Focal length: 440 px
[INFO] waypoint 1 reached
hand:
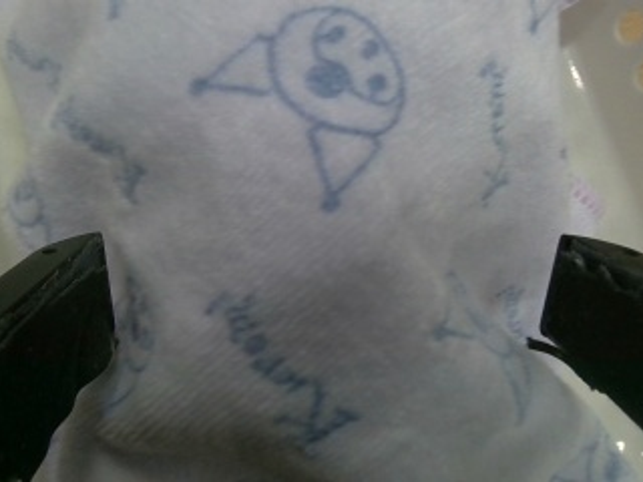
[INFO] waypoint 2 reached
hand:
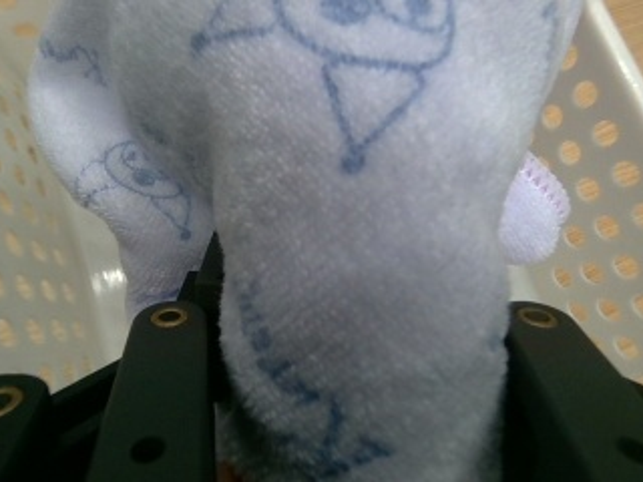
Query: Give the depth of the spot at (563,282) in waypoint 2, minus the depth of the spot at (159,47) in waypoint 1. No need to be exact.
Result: 126 millimeters
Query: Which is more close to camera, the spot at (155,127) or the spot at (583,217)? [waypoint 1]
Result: The spot at (155,127)
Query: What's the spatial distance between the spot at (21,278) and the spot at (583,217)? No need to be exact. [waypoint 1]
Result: 154 millimeters
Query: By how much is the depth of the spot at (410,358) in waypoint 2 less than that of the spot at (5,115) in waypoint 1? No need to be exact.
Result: 64 millimeters
